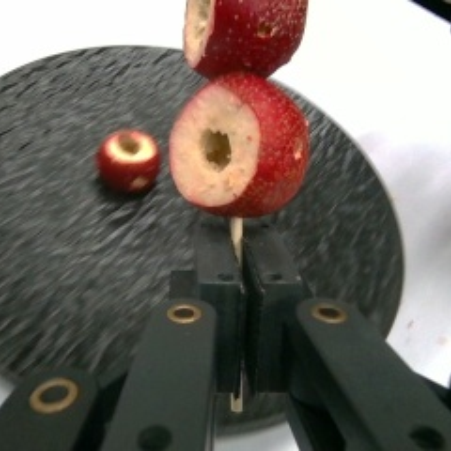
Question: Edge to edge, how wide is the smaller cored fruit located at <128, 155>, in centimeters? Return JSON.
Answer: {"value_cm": 3}

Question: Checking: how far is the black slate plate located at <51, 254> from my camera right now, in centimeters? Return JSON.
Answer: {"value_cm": 16}

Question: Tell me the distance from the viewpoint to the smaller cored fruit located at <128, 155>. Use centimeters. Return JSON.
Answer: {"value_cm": 18}

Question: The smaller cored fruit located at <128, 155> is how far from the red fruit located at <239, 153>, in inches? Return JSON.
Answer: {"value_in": 4}

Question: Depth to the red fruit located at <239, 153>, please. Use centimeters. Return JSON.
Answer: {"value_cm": 8}

